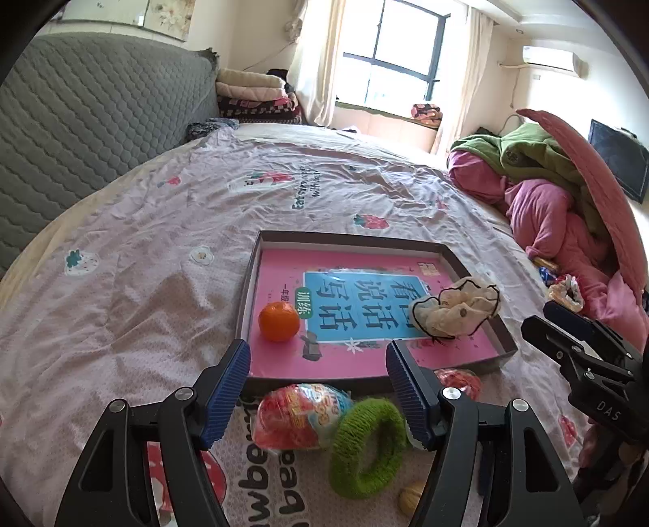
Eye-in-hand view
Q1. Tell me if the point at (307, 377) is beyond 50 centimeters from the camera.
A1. no

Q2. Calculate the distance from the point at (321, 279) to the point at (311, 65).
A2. 261.0 centimeters

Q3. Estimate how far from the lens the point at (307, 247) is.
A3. 36.7 centimeters

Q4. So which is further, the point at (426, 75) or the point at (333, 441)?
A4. the point at (426, 75)

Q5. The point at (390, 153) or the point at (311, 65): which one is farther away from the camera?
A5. the point at (311, 65)

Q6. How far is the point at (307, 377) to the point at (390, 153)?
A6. 121.8 centimeters

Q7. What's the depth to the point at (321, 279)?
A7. 32.4 centimeters

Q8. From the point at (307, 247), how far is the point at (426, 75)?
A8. 379.6 centimeters

